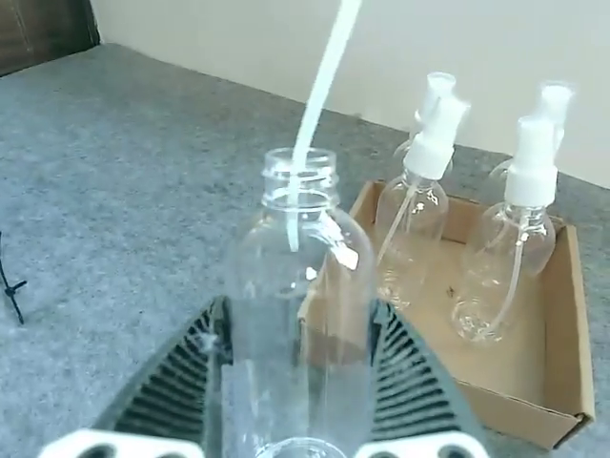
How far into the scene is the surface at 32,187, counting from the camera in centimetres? 39.8 cm.
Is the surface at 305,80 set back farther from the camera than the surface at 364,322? Yes.
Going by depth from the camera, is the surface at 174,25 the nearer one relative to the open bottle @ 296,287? No.
